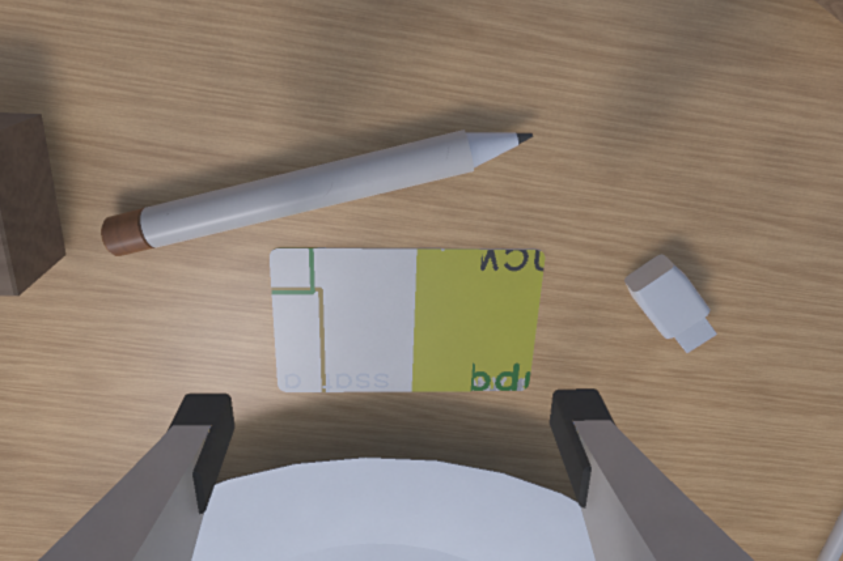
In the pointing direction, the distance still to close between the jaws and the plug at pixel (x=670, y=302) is 51 millimeters.
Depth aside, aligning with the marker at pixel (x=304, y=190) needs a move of 24 millimeters left and 35 millimeters up.
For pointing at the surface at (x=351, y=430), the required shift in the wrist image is down.
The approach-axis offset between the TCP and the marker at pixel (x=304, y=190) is 48 millimeters.
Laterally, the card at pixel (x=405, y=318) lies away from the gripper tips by 4 millimeters right.
